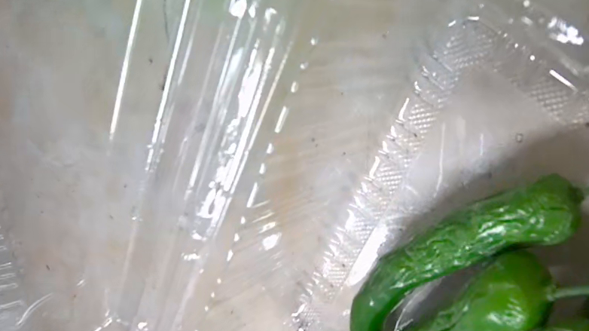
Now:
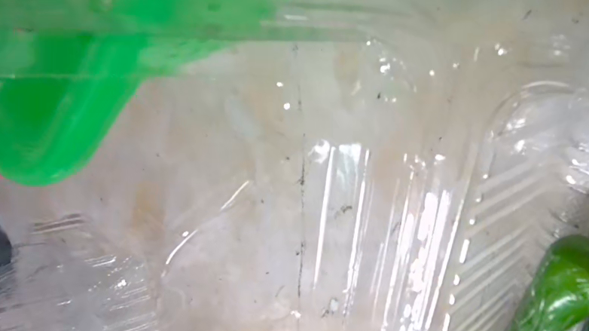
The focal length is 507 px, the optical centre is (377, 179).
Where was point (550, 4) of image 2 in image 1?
out of view
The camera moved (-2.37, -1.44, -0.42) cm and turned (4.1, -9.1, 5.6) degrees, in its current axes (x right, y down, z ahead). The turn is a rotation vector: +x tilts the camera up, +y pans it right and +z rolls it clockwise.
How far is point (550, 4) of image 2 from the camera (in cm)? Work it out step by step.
Same point in image 1: out of view, so can't triangulate
Depth by eye ≈ 15.5 cm
